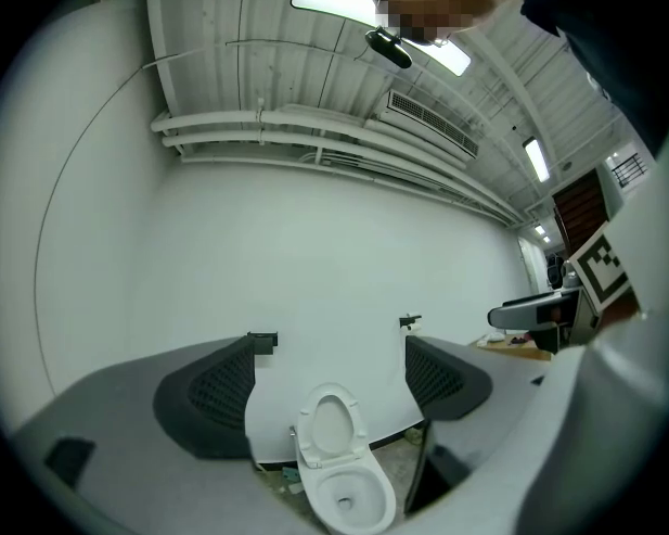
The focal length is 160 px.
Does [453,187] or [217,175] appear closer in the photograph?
[217,175]

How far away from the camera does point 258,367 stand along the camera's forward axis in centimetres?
89.8

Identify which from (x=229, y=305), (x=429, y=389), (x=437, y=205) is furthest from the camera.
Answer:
(x=437, y=205)

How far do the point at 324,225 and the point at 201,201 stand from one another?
1065 mm

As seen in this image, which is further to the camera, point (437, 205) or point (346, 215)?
point (437, 205)

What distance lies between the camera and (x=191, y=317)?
850 mm

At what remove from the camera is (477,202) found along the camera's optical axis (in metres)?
2.081

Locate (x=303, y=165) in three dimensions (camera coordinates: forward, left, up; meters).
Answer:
(1.318, 0.285, 0.929)

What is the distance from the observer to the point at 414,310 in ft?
4.380

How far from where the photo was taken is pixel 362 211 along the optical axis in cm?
146.2

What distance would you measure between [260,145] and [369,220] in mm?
1379

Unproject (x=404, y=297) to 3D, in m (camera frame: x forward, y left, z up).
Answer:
(1.342, -0.611, -0.266)

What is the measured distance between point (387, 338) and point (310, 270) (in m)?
0.797

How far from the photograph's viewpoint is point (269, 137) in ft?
3.295

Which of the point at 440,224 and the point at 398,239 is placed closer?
the point at 398,239

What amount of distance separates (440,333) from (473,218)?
6.758ft

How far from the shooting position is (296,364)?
3.180 ft

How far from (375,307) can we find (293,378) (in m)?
0.780

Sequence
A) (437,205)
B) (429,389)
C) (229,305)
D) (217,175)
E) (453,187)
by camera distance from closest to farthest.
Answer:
(429,389)
(229,305)
(217,175)
(453,187)
(437,205)

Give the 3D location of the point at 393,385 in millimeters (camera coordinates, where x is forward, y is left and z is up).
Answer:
(1096, -464, -941)

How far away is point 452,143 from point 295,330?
2209 millimetres

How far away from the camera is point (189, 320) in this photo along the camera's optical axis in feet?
2.754

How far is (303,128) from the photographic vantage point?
1.233 meters
